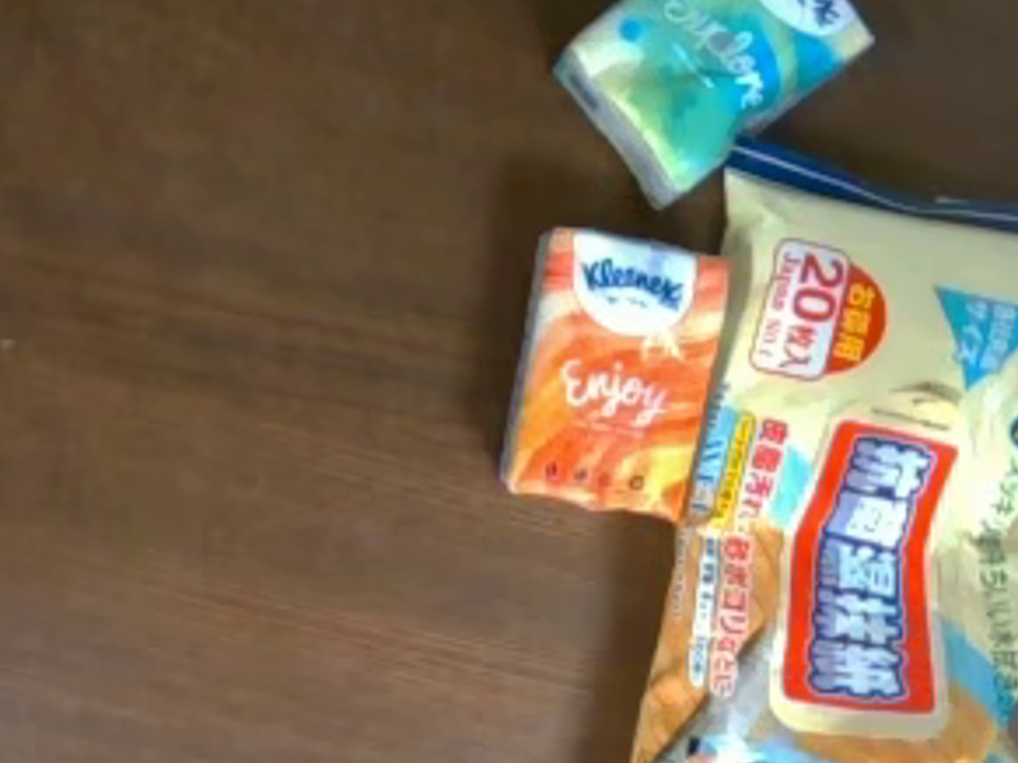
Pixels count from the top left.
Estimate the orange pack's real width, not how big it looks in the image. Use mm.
roughly 51 mm

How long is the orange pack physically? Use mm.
roughly 73 mm

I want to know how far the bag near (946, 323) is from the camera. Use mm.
roughly 319 mm

